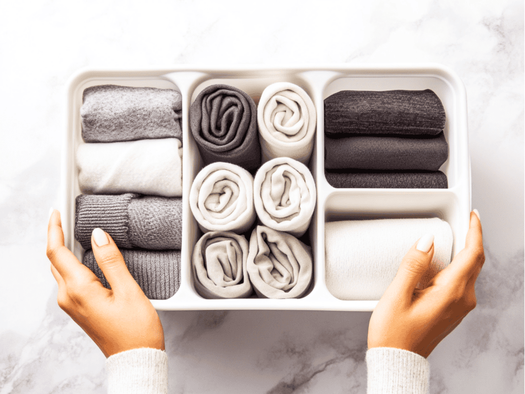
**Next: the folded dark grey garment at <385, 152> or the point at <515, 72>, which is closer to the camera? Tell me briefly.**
The folded dark grey garment at <385, 152> is nearer.

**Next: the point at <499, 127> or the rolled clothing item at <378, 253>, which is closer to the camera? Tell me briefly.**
The rolled clothing item at <378, 253> is nearer.

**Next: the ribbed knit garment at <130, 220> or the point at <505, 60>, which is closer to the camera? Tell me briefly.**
The ribbed knit garment at <130, 220> is nearer.

